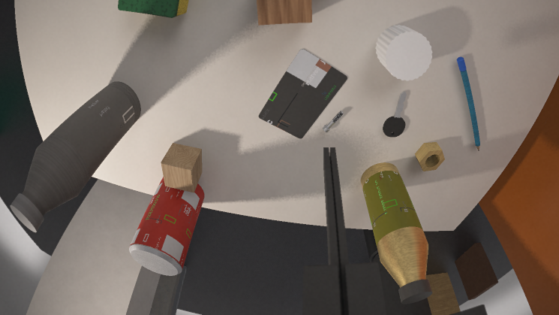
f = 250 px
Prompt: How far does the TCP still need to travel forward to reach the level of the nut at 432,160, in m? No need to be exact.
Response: 0.10 m.

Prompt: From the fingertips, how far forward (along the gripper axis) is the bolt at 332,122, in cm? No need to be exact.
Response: 9 cm.

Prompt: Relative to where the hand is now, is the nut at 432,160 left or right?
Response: Right.

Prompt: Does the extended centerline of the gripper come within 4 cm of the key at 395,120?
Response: No.

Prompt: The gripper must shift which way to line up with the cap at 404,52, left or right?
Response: Right.

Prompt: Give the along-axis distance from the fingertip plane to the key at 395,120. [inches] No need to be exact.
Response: 4 in.

